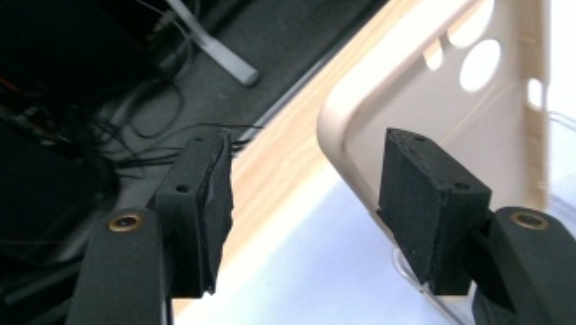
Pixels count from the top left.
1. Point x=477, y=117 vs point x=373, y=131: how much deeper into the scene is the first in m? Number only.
0.025
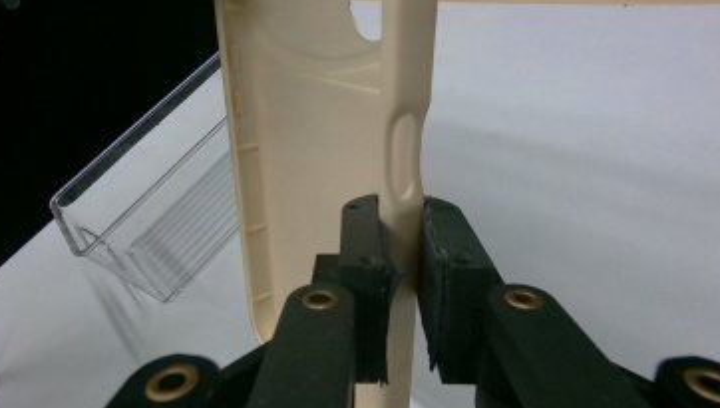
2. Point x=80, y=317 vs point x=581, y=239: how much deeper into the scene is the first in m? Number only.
0.123
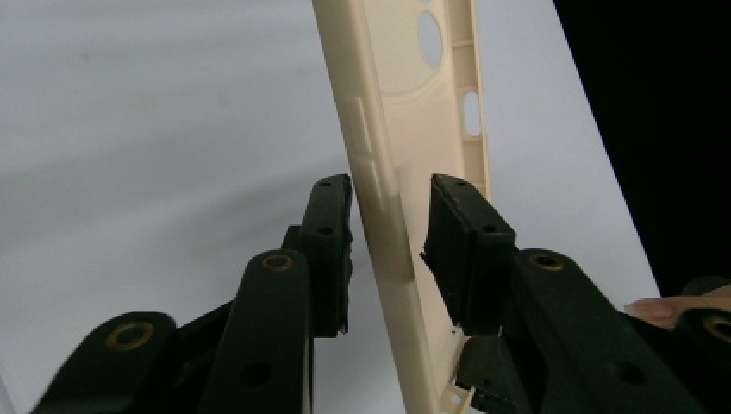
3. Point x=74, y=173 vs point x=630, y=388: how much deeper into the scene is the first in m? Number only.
0.122
